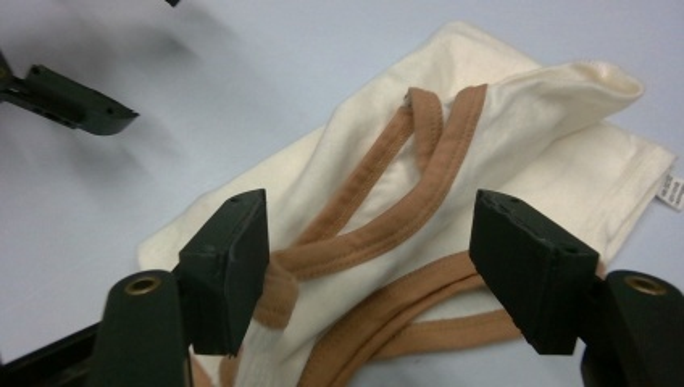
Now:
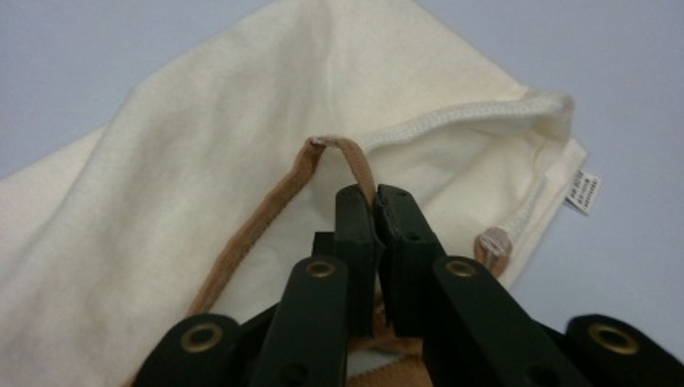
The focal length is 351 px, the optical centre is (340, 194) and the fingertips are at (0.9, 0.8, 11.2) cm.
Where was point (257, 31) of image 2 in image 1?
[406, 71]
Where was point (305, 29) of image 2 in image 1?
[437, 70]
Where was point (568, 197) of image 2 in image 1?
[658, 196]
